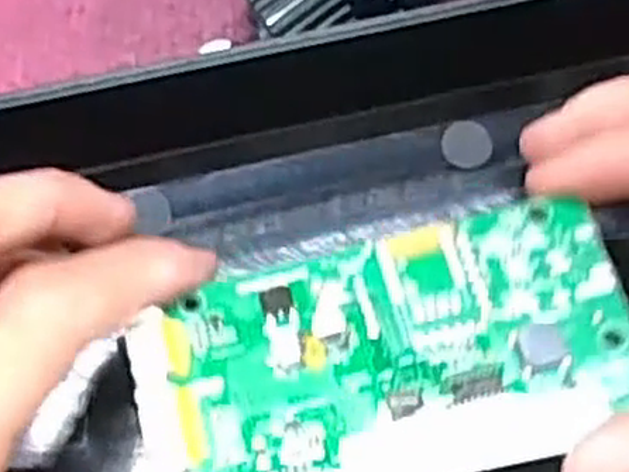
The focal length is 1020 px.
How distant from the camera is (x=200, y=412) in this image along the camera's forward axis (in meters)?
0.196

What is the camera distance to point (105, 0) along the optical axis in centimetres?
26.5

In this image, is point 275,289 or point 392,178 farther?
point 392,178

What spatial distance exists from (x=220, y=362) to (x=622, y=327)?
0.253ft

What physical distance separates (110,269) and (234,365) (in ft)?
0.103

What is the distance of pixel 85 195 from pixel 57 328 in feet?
0.140

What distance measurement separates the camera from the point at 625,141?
199mm

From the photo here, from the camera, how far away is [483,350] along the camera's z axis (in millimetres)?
200

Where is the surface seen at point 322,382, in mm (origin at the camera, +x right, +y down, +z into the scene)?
(1, 28, 199)

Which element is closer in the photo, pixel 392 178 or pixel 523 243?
pixel 523 243

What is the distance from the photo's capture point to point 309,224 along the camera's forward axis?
24.4 cm

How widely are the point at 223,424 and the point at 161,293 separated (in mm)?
28

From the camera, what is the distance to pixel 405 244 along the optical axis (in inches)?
8.24

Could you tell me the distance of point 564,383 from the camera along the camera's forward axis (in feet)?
0.646

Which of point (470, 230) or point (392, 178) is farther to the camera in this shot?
point (392, 178)

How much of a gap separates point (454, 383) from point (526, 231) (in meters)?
0.035

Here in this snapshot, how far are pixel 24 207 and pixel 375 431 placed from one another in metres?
0.080

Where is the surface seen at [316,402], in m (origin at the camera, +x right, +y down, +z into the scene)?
(0.000, 0.032, 0.197)

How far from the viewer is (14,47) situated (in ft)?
0.847

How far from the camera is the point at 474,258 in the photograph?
20.7cm

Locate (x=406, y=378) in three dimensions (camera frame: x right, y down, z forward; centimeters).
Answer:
(1.8, 2.7, 19.8)
